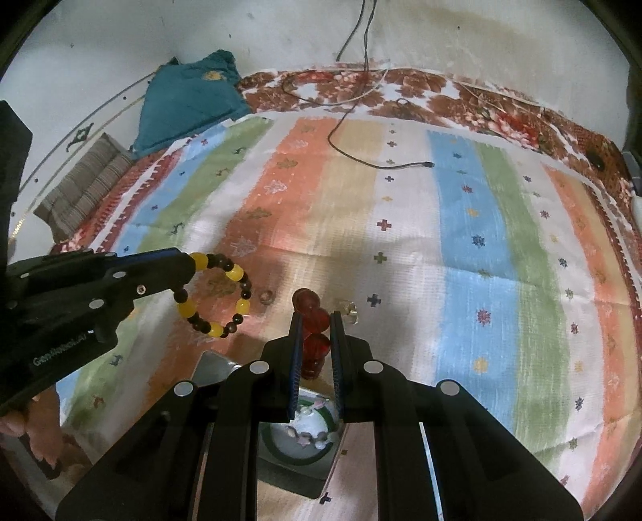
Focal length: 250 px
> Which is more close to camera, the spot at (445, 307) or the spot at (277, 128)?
the spot at (445, 307)
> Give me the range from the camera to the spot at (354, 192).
37.7cm
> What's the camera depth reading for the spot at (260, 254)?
32.9cm
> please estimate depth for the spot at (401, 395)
6.3cm
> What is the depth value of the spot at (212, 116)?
59.6cm
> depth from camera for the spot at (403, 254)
30.2cm
